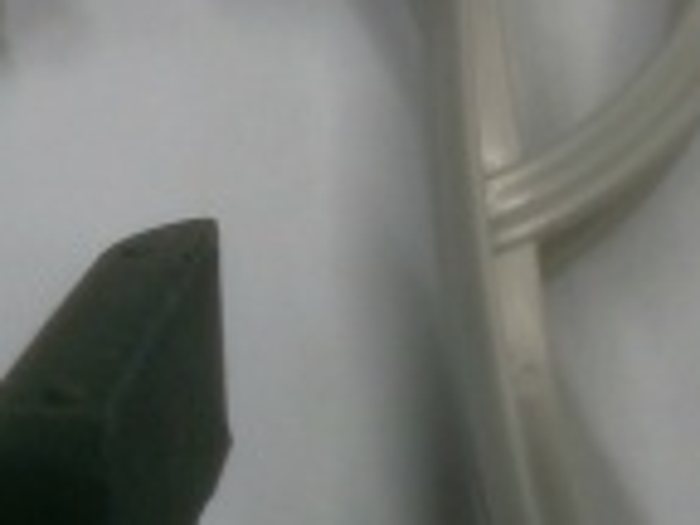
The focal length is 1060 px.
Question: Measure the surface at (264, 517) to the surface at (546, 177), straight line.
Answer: 6 cm

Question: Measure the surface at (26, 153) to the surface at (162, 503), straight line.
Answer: 9 cm

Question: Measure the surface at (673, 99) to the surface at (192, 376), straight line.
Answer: 9 cm

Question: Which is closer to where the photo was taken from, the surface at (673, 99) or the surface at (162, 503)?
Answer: The surface at (162, 503)

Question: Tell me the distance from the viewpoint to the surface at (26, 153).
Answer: 15 cm

